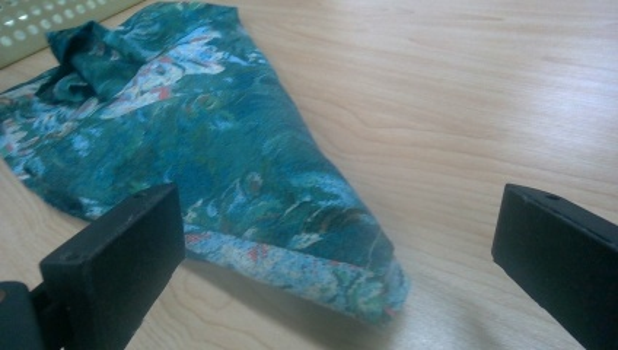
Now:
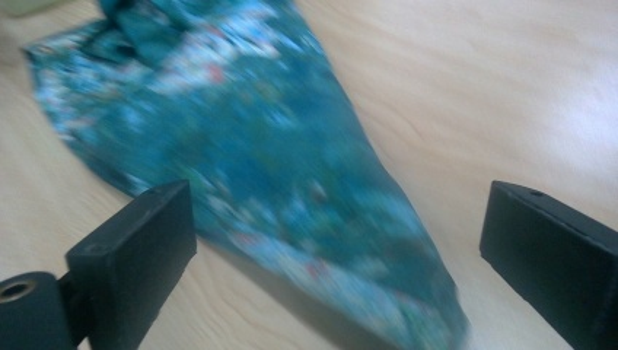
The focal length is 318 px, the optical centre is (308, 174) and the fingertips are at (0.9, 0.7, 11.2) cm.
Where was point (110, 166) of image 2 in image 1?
[63, 193]
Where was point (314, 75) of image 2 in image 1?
[256, 82]
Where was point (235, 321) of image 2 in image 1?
[191, 322]
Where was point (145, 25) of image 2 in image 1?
[98, 64]
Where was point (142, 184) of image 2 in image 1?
[95, 205]
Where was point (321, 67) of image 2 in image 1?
[263, 75]
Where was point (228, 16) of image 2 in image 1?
[178, 46]
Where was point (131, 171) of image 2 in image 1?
[83, 194]
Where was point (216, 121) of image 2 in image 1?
[160, 135]
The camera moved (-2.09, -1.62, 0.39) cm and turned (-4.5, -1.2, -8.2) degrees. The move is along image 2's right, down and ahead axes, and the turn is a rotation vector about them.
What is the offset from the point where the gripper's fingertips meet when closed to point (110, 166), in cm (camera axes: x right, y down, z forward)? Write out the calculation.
Same point in image 1: (63, 193)
Lens distortion: small
Corrected for the turn = (63, 193) rotated by (4.5, 1.2, 8.2) degrees = (74, 134)
Parallax in x = 74 − 110 = -36 px
Pixels from centre = 74 − 308 = -234 px
Depth = (focal length × move right − pixels from centre × move ahead) ÷ parallax = (318 × (-2.09) − (-234) × 0.39) ÷ (-36) = (-664.62 − (-91.26)) ÷ (-36) = -573.36 ÷ (-36) = 15.9 cm
Right of the camera = (x − centre x) × depth ÷ focal length = (110 − 308) × 15.9 ÷ 318 = -9.9 cm
Down from the camera = (y − centre y) × depth ÷ focal length = (166 − 174) × 15.9 ÷ 318 = -0.4 cm
From the fingertips = (right, down, depth) − fingertips = (-9.9, -0.4, 15.9) − (0.9, 0.7, 11.2) = (-10.8, -1.1, 4.7) cm
Would the fingertips close on that exact spot? no
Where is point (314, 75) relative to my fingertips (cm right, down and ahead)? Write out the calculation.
Same point in image 1: (256, 82)
Lens distortion: small
Corrected for the turn = (256, 82) rotated by (4.5, 1.2, 8.2) degrees = (277, 48)
Parallax in x = 277 − 314 = -37 px
Pixels from centre = 277 − 308 = -31 px
Depth = (focal length × move right − pixels from centre × move ahead) ÷ parallax = (318 × (-2.09) − (-31) × 0.39) ÷ (-37) = (-664.62 − (-12.09)) ÷ (-37) = -652.53 ÷ (-37) = 17.6 cm
Right of the camera = (x − centre x) × depth ÷ focal length = (314 − 308) × 17.6 ÷ 318 = 0.3 cm
Down from the camera = (y − centre y) × depth ÷ focal length = (75 − 174) × 17.6 ÷ 318 = -5.5 cm
From the fingertips = (right, down, depth) − fingertips = (0.3, -5.5, 17.6) − (0.9, 0.7, 11.2) = (-0.6, -6.2, 6.4) cm
Would the fingertips close on that exact spot? no
